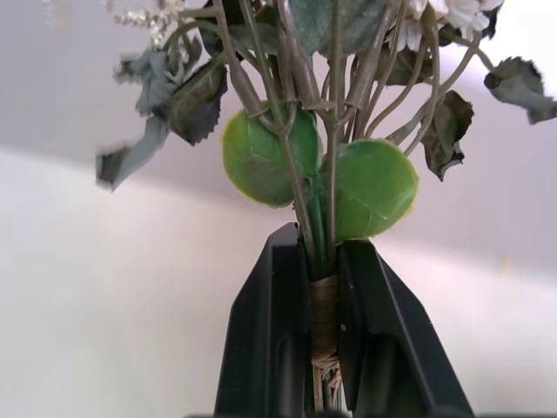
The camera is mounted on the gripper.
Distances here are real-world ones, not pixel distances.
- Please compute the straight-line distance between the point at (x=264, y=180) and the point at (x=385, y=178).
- Around 1.1in, point to point.
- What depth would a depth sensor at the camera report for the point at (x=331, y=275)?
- I'd estimate 3.1in.
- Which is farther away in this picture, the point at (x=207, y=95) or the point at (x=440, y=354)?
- The point at (x=207, y=95) is deeper.
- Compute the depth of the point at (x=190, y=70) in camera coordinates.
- That's 3.6in.
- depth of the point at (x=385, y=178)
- Somewhere near 3.1in.
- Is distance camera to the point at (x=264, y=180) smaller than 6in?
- Yes.
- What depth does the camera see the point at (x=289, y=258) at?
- Roughly 3.0in.
